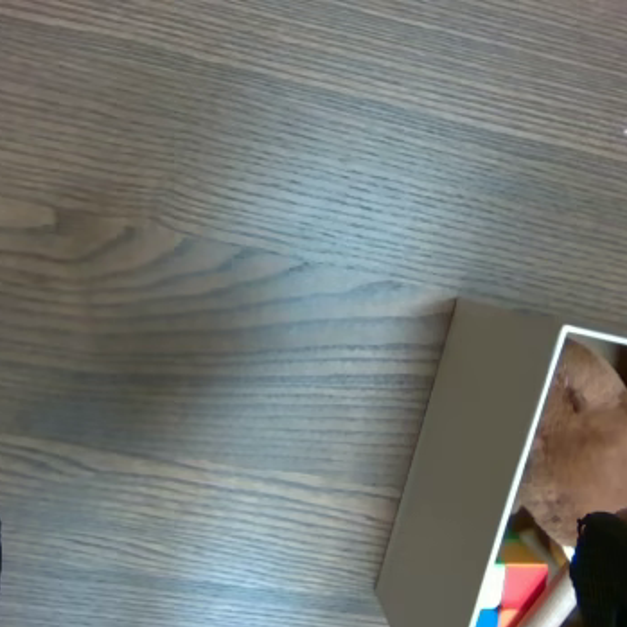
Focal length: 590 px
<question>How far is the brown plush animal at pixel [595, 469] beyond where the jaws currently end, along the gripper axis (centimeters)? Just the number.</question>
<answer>11.8</answer>
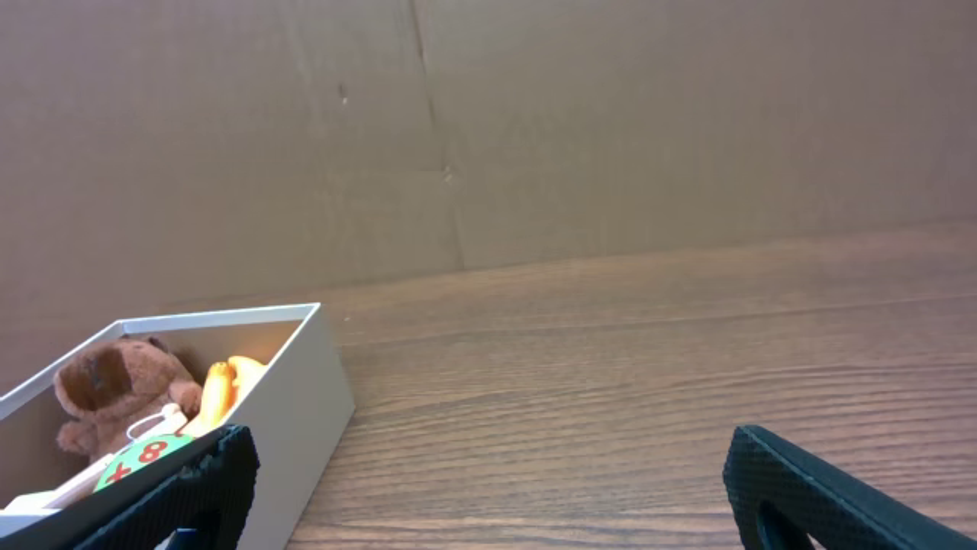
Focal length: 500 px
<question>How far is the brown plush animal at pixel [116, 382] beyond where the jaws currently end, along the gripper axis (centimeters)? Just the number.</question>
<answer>20.5</answer>
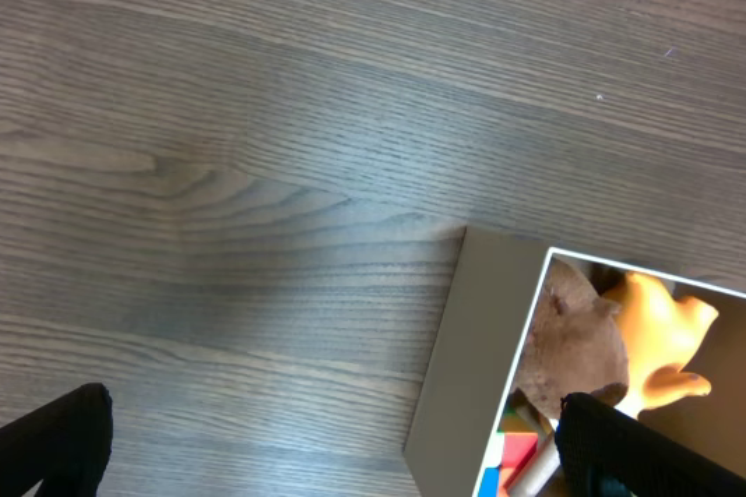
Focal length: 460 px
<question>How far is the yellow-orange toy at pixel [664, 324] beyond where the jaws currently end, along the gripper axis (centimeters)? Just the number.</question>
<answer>17.0</answer>
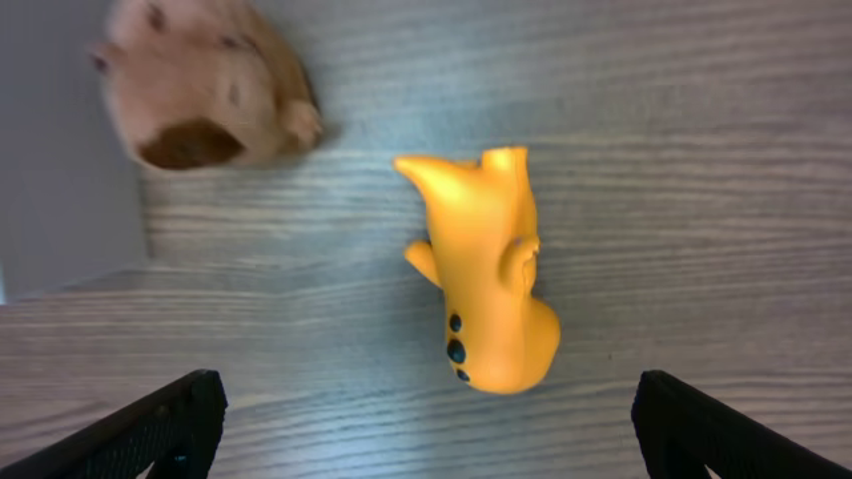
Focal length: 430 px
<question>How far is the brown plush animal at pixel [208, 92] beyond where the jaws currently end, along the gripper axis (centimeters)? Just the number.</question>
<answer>11.6</answer>
